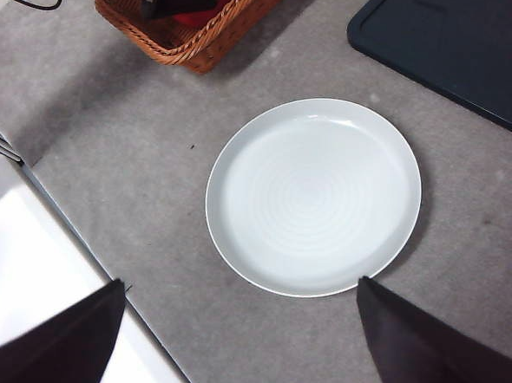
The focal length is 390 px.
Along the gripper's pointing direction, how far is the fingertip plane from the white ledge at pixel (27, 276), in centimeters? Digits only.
26.5
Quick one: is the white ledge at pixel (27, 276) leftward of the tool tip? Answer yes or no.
yes
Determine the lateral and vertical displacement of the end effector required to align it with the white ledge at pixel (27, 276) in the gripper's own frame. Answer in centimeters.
23.4 left, then 16.6 down
